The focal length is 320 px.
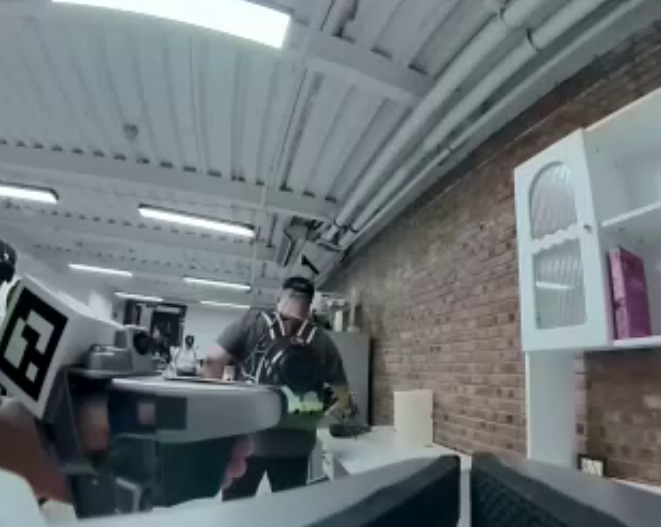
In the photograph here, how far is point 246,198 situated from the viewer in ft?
11.636

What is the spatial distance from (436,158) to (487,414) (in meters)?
1.575

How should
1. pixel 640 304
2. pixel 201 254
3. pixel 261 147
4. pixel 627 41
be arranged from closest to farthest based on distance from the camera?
pixel 640 304 < pixel 627 41 < pixel 261 147 < pixel 201 254

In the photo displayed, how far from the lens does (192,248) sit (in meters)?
4.676

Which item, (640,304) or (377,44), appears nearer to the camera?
(640,304)

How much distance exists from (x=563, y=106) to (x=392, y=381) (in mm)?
2213

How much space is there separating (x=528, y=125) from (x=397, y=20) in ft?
2.922

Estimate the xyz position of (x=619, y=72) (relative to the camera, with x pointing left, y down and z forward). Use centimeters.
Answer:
(-104.6, -84.5, 87.6)

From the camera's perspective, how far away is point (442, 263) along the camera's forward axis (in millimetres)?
1989

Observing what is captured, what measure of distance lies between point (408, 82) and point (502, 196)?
87.2 cm

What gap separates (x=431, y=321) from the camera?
2010 millimetres

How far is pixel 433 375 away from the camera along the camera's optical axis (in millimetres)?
1884

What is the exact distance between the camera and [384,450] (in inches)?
64.06

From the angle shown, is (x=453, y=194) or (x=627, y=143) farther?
(x=453, y=194)

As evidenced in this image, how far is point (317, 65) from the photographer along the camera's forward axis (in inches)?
68.01

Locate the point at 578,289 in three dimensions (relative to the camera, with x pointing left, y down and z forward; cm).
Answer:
(-62.2, 5.5, 66.7)

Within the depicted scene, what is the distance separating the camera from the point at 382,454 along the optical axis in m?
1.542

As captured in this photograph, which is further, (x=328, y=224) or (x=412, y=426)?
(x=328, y=224)

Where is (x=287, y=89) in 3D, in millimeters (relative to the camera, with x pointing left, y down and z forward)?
(347, -1160, 2232)

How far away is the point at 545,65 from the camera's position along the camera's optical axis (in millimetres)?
1131

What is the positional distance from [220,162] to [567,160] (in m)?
3.090

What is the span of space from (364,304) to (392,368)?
99.3 cm

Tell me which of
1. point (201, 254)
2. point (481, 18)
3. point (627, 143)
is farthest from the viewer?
point (201, 254)
